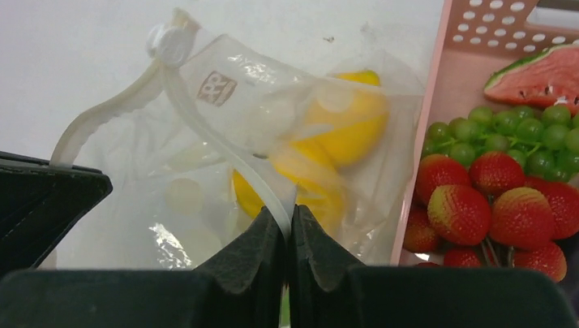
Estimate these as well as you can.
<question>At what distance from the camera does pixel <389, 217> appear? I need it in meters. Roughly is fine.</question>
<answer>0.31 m</answer>
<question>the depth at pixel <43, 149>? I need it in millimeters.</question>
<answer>393 mm</answer>
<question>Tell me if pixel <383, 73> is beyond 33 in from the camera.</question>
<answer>no</answer>
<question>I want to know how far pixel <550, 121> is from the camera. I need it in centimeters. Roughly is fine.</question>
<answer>27 cm</answer>
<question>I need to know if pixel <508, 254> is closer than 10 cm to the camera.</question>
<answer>no</answer>
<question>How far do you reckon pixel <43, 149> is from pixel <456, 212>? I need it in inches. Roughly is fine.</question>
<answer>17 in</answer>
